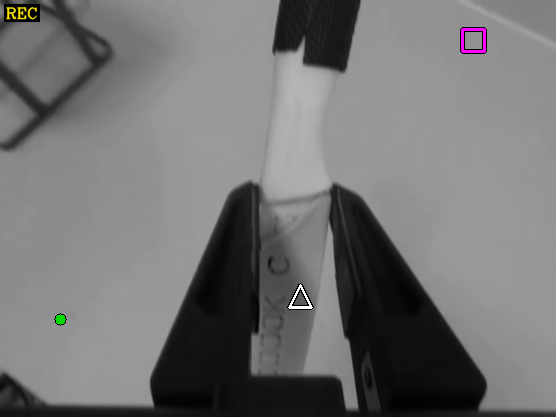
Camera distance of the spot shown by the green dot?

0.32 meters

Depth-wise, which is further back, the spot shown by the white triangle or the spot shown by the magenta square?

the spot shown by the magenta square

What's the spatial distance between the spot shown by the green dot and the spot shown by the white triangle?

0.29 meters

